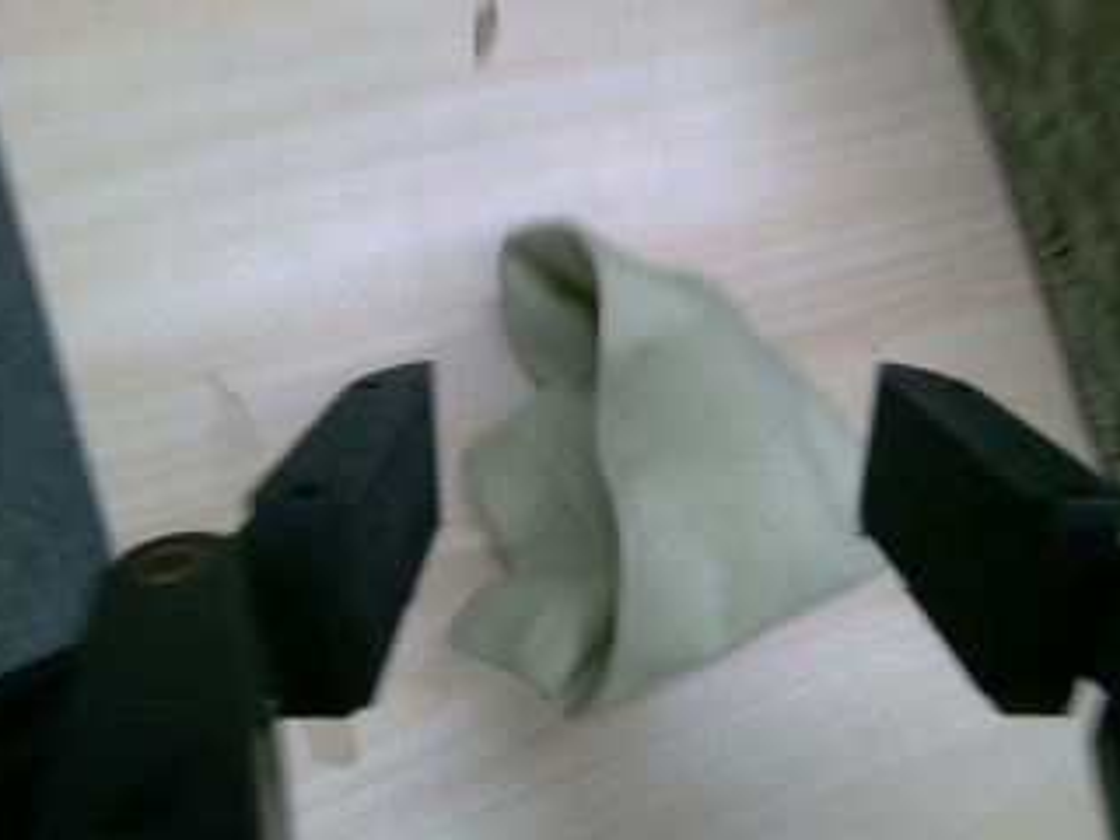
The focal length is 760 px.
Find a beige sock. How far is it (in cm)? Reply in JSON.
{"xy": [652, 474], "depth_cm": 15.3}
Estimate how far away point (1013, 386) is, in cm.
19.1
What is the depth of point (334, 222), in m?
0.174
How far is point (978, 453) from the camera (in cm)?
8.0
